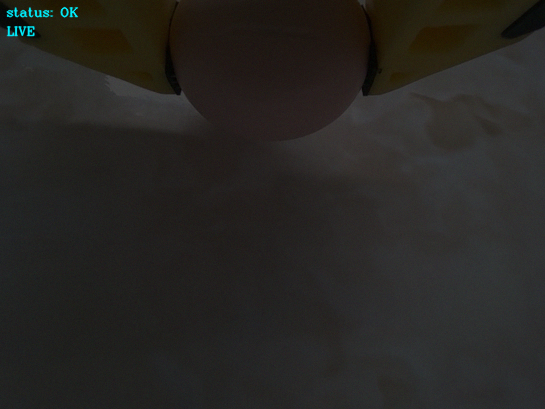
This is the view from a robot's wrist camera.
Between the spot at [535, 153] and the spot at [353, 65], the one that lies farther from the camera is the spot at [535, 153].
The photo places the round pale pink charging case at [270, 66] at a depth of 72 mm.
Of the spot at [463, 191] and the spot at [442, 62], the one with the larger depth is the spot at [463, 191].
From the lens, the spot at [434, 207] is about 129 mm away.
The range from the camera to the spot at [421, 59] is 71 mm.
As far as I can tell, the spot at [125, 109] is 110 mm from the camera.
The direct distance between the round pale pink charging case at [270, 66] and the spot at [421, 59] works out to 32 mm.
